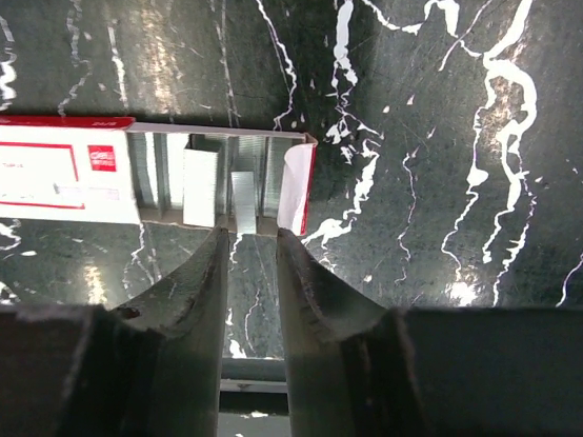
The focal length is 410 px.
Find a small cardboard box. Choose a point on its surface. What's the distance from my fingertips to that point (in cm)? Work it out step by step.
Where the fingertips would meet: pixel (253, 242), depth ≈ 14.9 cm
Small cardboard box: pixel (36, 167), depth ≈ 15.1 cm
Forward = object depth - fingertip depth = 15.1 - 14.9 = 0.2 cm
Right of the fingertips ≈ -8.0 cm
Down from the fingertips ≈ -2.7 cm
Distance = sqrt(forward^2 + right^2 + down^2) = sqrt(0.2^2 + (-8.0)^2 + (-2.7)^2) = 8.4 cm
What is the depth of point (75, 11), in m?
0.134
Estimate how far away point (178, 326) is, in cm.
6.6
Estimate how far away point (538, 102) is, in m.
0.134
